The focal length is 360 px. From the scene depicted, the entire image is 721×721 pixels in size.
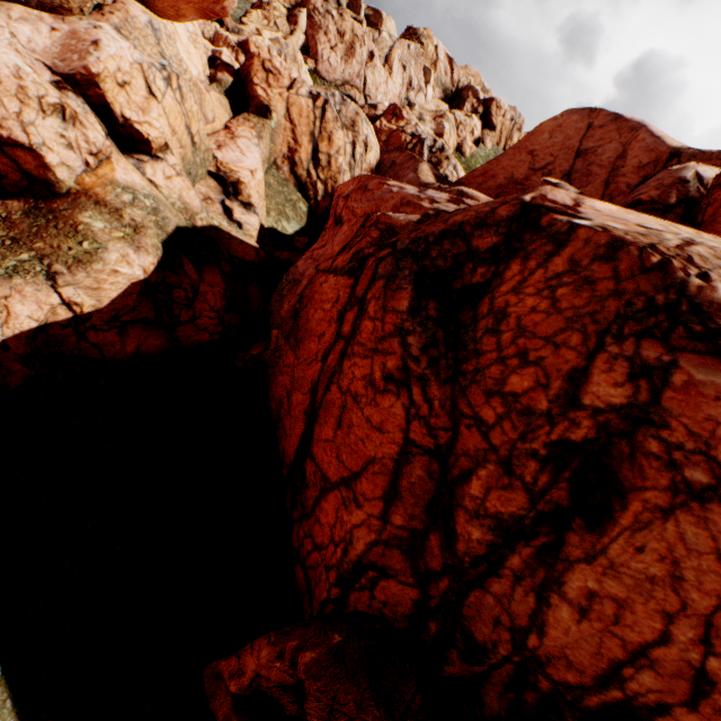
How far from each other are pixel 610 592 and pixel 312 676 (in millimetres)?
5971

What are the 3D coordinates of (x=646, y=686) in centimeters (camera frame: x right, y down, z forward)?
(543, 620, 685)

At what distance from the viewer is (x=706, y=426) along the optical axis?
604 cm

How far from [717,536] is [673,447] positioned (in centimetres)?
165

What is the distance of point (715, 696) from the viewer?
644cm

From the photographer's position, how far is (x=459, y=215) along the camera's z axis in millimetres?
10117

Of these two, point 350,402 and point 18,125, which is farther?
point 18,125

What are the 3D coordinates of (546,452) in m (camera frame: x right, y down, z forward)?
(3.51, 1.73, 6.79)

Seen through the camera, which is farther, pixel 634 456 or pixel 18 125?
pixel 18 125

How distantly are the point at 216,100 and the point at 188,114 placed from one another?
31.9ft

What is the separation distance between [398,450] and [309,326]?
5856mm

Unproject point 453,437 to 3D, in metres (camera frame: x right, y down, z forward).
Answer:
(1.96, 1.63, 7.61)

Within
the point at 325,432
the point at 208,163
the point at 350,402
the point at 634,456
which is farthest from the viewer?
the point at 208,163

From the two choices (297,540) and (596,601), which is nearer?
(596,601)

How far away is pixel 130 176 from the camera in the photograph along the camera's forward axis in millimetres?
14047

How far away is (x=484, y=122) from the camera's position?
2292 inches

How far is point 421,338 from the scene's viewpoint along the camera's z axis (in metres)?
8.84

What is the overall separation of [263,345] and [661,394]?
43.2 ft

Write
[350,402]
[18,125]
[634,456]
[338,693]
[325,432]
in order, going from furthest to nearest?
1. [18,125]
2. [325,432]
3. [350,402]
4. [338,693]
5. [634,456]

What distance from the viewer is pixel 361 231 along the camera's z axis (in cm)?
1278

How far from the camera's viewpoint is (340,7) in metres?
37.8

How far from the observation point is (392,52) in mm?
41719

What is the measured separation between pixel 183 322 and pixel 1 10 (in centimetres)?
1190
